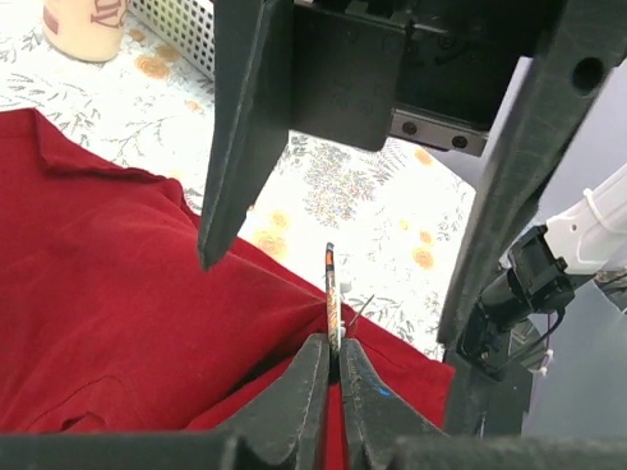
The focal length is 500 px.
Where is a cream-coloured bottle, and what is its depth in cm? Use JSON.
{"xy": [86, 7], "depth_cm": 48.7}
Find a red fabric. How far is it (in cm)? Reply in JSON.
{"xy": [86, 323], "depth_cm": 39.4}
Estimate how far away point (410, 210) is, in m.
0.699
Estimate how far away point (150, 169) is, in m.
0.506
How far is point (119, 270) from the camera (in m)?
0.425
